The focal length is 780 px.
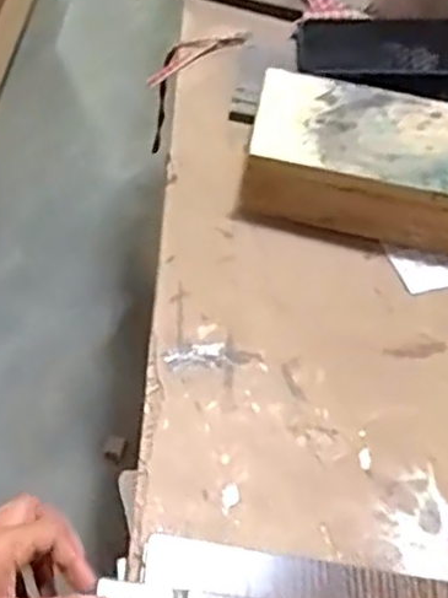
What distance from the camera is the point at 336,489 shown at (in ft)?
1.92

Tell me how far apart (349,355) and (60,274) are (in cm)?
107.4

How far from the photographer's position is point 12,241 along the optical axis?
5.505 feet

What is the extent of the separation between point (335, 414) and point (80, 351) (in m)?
0.99

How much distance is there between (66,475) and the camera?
143.8 centimetres

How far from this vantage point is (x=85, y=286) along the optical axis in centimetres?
159.3

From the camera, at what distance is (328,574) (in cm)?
51.0

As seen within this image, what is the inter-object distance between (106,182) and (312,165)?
1.30m

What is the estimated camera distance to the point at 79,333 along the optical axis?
1.55 metres

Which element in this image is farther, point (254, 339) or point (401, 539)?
point (254, 339)

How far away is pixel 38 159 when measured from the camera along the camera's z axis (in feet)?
6.29

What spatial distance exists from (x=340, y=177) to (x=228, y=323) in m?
0.15

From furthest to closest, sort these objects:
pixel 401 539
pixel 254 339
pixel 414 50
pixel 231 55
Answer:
1. pixel 414 50
2. pixel 231 55
3. pixel 254 339
4. pixel 401 539

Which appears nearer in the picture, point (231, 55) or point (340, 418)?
point (340, 418)

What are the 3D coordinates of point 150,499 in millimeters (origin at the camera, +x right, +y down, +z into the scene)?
(-53, 138, 556)

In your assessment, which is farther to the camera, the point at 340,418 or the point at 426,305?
the point at 426,305

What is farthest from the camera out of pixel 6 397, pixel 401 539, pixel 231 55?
pixel 6 397

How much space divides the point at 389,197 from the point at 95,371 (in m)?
0.96

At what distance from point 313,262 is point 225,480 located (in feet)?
0.70

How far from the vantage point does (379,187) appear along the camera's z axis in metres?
0.65

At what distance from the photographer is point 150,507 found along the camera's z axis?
1.815 feet

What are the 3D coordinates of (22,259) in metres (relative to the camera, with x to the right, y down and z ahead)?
(-0.432, -0.084, 1.644)

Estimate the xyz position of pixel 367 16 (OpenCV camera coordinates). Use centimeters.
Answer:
(15.2, -30.2, 84.1)
